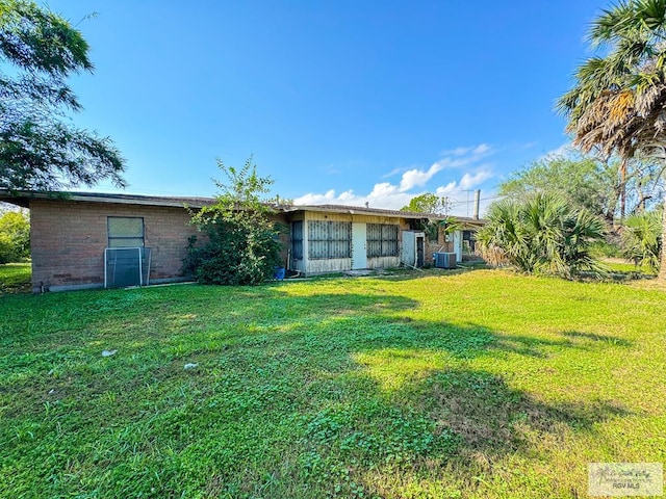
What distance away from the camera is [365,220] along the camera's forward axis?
11953 mm

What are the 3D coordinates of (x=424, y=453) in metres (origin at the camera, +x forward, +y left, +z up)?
(1.75, -0.57, -1.28)

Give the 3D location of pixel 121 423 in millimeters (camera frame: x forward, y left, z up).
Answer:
(2029, 1528, -1257)

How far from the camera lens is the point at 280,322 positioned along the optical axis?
4516 millimetres

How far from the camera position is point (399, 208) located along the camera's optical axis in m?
33.7

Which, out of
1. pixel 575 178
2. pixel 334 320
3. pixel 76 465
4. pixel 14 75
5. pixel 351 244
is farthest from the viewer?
pixel 575 178

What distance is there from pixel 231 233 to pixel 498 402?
7.99m

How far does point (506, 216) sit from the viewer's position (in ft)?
29.2

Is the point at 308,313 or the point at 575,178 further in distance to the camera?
the point at 575,178

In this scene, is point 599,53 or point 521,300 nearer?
point 521,300

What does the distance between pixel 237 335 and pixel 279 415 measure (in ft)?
6.55

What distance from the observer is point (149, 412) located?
217 centimetres

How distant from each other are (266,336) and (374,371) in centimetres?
170

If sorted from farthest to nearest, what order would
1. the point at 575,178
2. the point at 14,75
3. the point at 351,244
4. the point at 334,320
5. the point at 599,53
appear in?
the point at 575,178, the point at 351,244, the point at 599,53, the point at 14,75, the point at 334,320

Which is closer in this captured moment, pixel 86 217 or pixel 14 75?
pixel 14 75

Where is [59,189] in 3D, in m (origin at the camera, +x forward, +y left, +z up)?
(6.59, 6.40, 1.40)

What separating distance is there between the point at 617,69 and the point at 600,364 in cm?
771

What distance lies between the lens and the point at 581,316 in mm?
4770

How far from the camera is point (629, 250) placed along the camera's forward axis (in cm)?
918

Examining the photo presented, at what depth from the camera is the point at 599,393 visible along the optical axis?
2.43 meters

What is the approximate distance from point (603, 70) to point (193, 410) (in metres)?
10.7

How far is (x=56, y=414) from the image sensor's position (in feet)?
7.05

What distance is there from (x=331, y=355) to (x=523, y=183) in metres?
22.3
